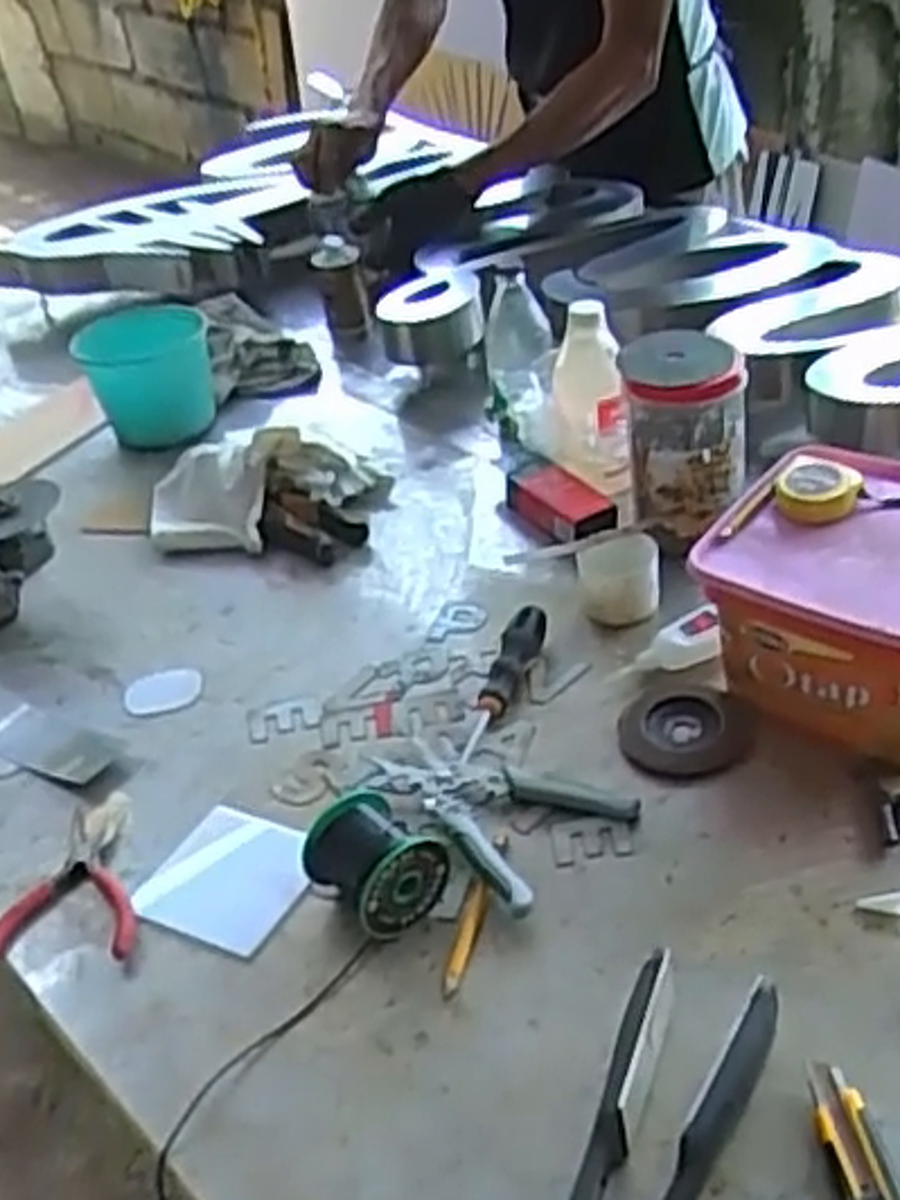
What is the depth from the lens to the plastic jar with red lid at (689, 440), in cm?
115.8
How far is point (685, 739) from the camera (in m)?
0.99
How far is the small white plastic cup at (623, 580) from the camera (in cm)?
111.6
